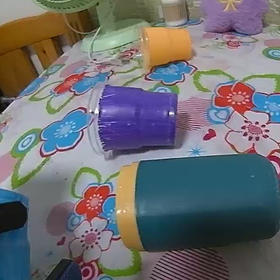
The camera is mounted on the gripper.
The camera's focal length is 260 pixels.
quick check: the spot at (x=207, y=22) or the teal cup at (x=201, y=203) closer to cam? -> teal cup at (x=201, y=203)
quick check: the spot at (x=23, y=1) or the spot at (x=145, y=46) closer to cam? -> spot at (x=145, y=46)
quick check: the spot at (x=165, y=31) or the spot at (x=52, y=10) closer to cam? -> spot at (x=165, y=31)
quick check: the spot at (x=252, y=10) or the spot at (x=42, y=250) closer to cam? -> spot at (x=42, y=250)
